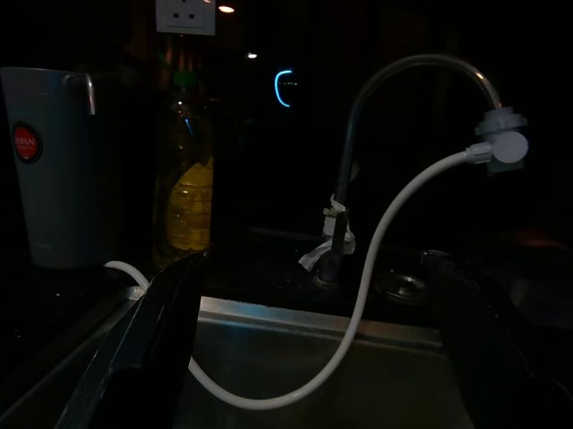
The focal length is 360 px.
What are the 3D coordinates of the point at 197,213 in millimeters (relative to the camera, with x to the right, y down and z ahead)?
(-115, 7, 470)

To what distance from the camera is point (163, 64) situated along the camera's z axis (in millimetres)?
482

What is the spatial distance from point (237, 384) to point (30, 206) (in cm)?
32.6

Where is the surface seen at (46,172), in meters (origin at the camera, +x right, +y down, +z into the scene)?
(-0.271, -0.038, 0.410)

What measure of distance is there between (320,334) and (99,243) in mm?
295

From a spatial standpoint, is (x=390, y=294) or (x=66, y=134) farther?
(x=390, y=294)

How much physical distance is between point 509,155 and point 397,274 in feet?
0.762

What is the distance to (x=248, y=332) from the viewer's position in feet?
1.435

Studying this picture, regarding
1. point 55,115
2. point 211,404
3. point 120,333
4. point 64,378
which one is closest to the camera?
point 120,333

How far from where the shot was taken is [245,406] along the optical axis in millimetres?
416

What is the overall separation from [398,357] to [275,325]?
150mm

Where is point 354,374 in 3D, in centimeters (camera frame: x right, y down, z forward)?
(8.2, 20.1, 43.5)

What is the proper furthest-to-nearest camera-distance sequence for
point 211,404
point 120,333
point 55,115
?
point 211,404
point 55,115
point 120,333

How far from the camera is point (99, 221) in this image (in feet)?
1.470

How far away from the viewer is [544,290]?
434 mm

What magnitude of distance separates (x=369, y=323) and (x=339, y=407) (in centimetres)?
10.9

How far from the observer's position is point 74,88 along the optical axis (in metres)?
0.389

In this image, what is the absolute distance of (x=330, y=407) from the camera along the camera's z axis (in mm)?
444

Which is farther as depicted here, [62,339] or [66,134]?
[66,134]

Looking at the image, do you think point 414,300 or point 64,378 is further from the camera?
point 414,300

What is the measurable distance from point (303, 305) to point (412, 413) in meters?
0.184

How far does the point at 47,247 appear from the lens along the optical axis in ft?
1.423

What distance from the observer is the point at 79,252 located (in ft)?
1.445
